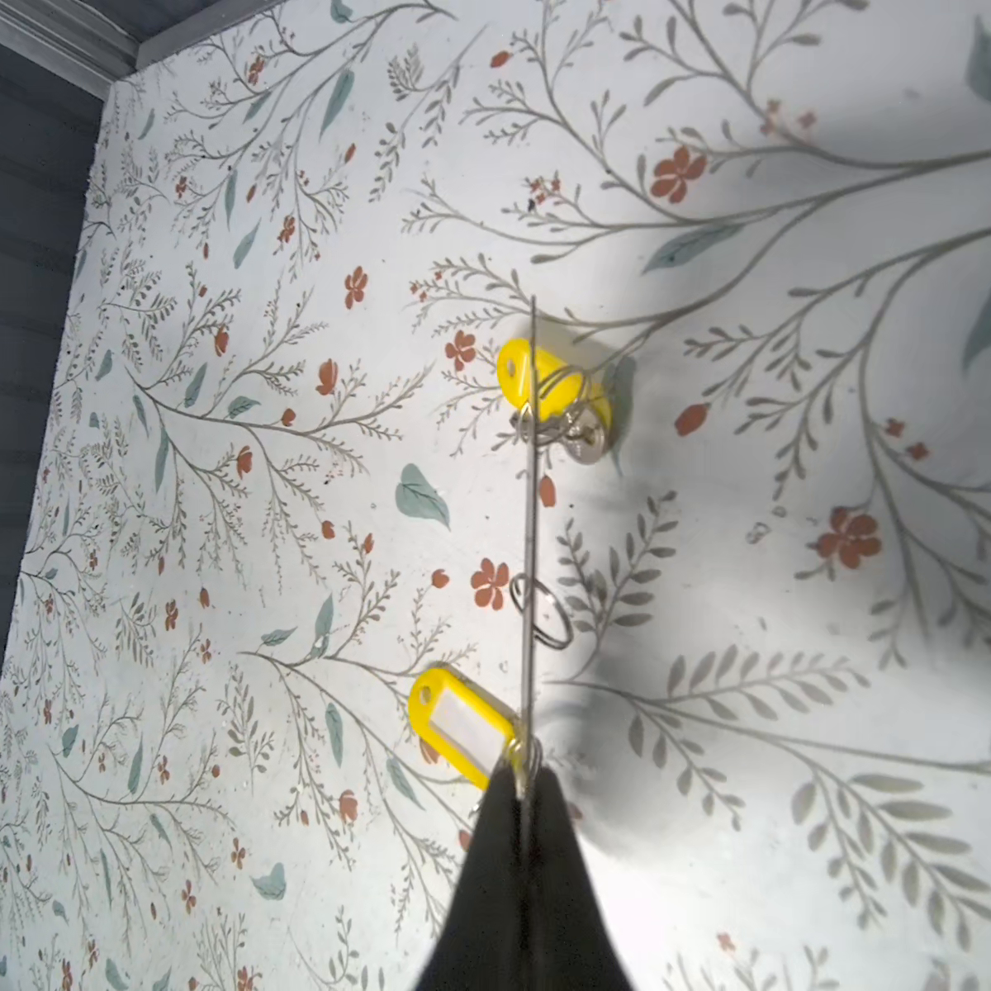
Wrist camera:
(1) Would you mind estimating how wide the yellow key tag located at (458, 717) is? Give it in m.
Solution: around 0.041 meters
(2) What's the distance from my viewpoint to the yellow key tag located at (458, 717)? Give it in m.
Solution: around 0.193 meters
